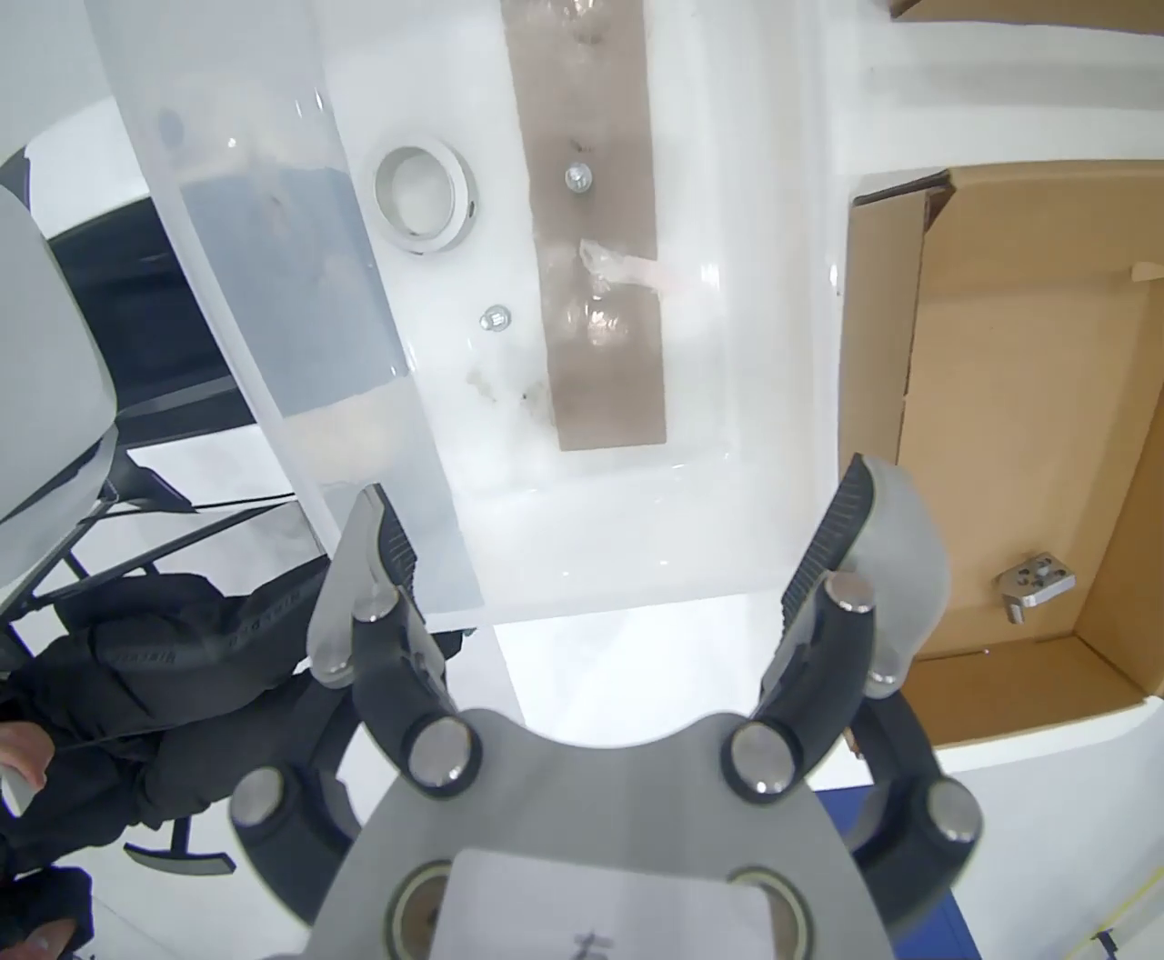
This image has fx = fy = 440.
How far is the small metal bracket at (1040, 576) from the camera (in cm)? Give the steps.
Real size ≈ 4.5 cm
Endpoints: (1004, 603), (1062, 562)
Apparent size = √((1062 − 1004)² + (603 − 562)²) = 71 px
Depth = focal length × real size ÷ apparent size = 440 × 4.5 ÷ 71 = 27.9 cm
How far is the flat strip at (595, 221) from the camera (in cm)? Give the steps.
Real size ≈ 5.9 cm
Endpoints: (532, 225), (655, 218)
Apparent size = √((655 − 532)² + (225 − 218)²) = 123 px
Depth = focal length × real size ÷ apparent size = 440 × 5.9 ÷ 123 = 21.1 cm
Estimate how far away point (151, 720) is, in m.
0.619
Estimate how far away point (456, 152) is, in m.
0.192
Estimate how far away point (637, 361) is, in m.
0.233
